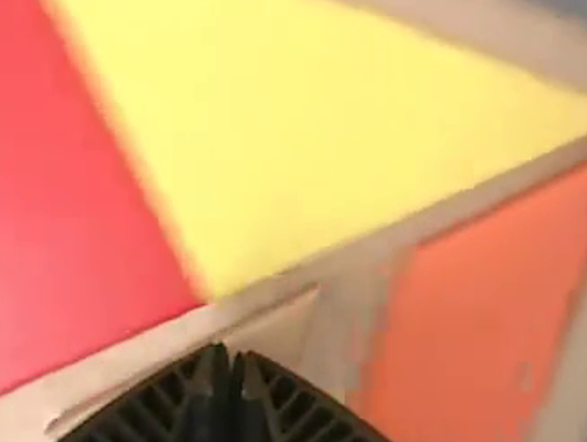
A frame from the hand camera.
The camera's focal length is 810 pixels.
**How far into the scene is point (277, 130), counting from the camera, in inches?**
~4.8 in.

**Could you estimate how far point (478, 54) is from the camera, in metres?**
~0.121 m.

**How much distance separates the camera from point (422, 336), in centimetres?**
~12.9 cm.

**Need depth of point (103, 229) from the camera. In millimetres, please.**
~123 mm.

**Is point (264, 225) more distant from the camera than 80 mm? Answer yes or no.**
Yes.

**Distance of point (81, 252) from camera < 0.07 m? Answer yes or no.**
No.

